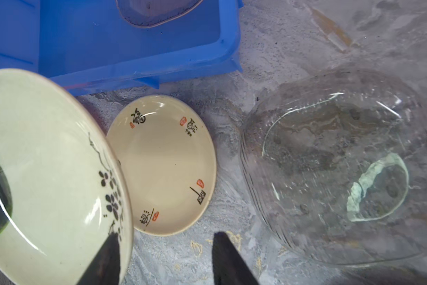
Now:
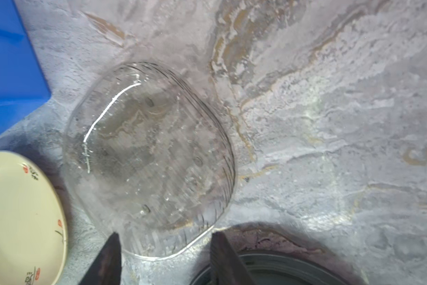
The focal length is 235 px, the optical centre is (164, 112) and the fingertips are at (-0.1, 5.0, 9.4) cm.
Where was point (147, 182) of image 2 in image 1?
[317, 186]
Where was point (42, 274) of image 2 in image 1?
[160, 219]
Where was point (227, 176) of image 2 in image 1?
out of view
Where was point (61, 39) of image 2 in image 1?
[271, 22]
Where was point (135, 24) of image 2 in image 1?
[369, 37]
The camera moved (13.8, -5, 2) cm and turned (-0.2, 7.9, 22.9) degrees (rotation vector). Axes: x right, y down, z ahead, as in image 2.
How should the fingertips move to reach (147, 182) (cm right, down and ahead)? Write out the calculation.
In image 1: (317, 186)
Lens distortion: small
With the camera's turn undone = (317, 186) rotated by (0.2, -7.9, -22.9) degrees = (290, 125)
Disparity in x = 290 − 147 = 143 px
Pixels from centre = 290 − 164 = 126 px
Depth = (focal length × move right − pixels from centre × move ahead) ÷ disparity = (235 × 13.8 − 126 × 2) ÷ 143 = (3243 − 252) ÷ 143 = 2991 ÷ 143 = 20.9 cm
Right of the camera ≈ -1.5 cm
Down from the camera ≈ 5.8 cm
Offset = (right, down, depth) − fingertips = (-1.5, 5.8, 20.9) − (-0.1, 5.0, 9.4) = (-1.4, 0.8, 11.5) cm
If I closed now, would that point be between the fingertips? no
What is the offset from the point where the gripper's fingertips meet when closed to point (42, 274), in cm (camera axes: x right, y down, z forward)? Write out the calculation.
In image 1: (160, 219)
Lens distortion: small
With the camera's turn undone = (160, 219) rotated by (0.2, -7.9, -22.9) degrees = (170, 217)
Disparity in x = 170 − 42 = 128 px
Pixels from centre = 170 − 164 = 6 px
Depth = (focal length × move right − pixels from centre × move ahead) ÷ disparity = (235 × 13.8 − 6 × 2) ÷ 128 = (3243 − 12) ÷ 128 = 3231 ÷ 128 = 25.2 cm
Right of the camera ≈ -13.2 cm
Down from the camera ≈ 16.3 cm
Offset = (right, down, depth) − fingertips = (-13.2, 16.3, 25.2) − (-0.1, 5.0, 9.4) = (-13.1, 11.3, 15.8) cm
If I closed now, would that point be between the fingertips? no
